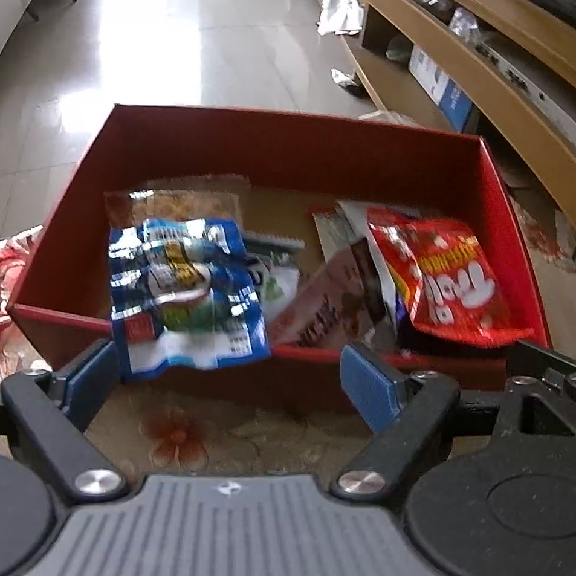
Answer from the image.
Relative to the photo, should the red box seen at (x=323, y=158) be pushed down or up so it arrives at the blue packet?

Down

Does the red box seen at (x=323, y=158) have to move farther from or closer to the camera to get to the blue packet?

Closer

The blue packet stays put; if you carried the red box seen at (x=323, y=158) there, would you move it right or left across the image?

Left

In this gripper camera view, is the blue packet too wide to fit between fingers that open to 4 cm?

Yes

